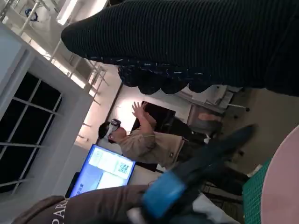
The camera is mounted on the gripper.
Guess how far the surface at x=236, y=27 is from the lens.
Approx. 8.1 centimeters
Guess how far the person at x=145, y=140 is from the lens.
Approx. 136.6 centimeters
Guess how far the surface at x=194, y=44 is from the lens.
Approx. 9.0 centimeters
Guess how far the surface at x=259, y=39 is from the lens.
Approx. 7.8 centimeters
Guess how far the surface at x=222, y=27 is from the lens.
Approx. 8.3 centimeters
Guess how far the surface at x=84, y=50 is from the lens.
Approx. 10.7 centimeters
